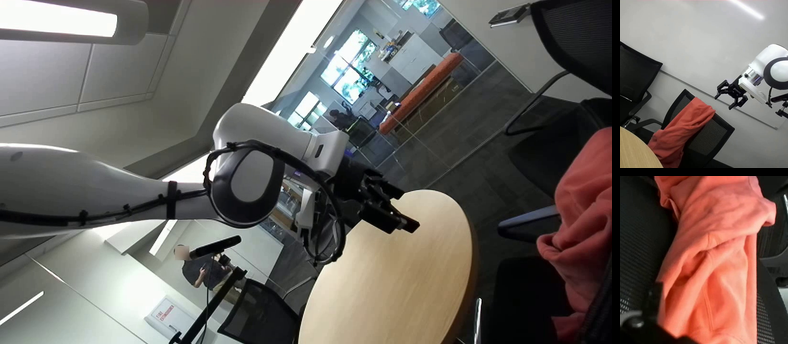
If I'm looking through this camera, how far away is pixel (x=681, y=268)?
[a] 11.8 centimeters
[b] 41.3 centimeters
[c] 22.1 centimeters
b
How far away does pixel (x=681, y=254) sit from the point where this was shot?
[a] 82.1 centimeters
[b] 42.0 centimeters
b
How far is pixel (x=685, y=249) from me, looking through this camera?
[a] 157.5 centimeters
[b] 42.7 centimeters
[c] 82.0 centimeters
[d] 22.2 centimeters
b
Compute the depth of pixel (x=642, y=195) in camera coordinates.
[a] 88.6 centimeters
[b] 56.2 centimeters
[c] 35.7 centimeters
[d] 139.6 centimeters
b
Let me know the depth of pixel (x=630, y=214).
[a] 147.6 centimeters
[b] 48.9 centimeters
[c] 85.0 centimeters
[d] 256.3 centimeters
b
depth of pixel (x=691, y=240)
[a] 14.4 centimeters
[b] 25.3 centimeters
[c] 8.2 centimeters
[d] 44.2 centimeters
d
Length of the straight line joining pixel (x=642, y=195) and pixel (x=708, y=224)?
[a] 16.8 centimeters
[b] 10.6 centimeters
a
